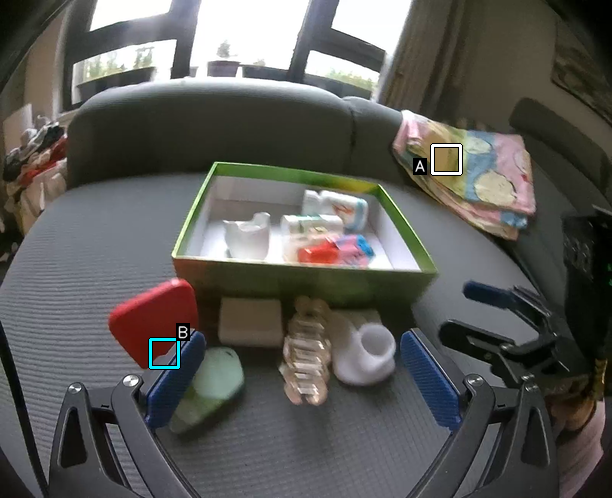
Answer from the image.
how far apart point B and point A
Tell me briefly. Somewhere around 35.4 in.
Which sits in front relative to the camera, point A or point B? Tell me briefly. That would be point B.
